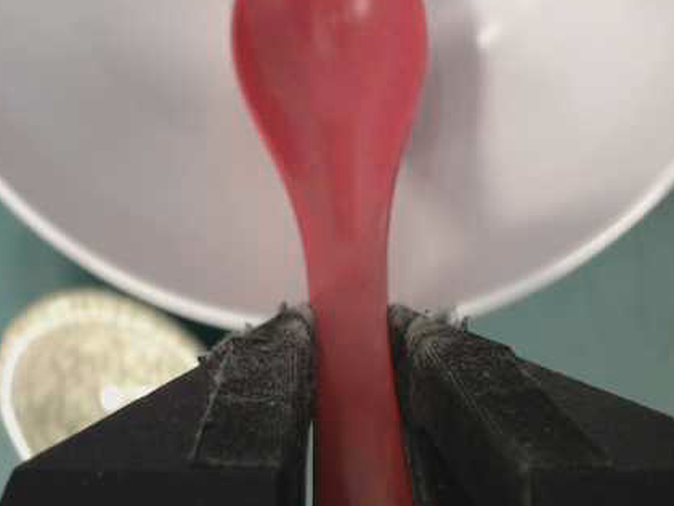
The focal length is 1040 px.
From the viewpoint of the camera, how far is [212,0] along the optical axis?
21.9cm

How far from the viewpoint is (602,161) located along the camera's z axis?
0.183m

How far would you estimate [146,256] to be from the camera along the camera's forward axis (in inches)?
7.74

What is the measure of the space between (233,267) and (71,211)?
33 millimetres

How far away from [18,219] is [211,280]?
0.098 meters

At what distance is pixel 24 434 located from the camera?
0.269 meters

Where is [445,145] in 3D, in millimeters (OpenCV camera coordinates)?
(21, -21, 207)

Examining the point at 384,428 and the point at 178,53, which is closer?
the point at 384,428

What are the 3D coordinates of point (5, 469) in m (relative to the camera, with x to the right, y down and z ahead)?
(-0.102, 0.067, 0.315)

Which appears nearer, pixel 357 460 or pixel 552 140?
pixel 357 460

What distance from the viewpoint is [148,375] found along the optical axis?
0.276 meters

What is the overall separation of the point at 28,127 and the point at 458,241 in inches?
3.30

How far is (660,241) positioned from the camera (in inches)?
9.76

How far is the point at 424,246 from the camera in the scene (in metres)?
0.198

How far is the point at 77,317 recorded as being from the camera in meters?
0.258

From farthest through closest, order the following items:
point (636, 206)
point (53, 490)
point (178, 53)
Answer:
point (178, 53), point (636, 206), point (53, 490)

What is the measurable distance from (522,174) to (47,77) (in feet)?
0.303

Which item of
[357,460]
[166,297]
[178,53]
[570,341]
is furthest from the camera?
[570,341]

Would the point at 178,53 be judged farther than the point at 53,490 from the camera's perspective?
Yes

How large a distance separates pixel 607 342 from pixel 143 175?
0.125 meters

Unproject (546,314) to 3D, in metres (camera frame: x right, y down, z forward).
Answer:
(0.052, 0.015, 0.261)

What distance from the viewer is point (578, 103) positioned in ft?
0.626

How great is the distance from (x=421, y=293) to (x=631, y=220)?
3.9cm
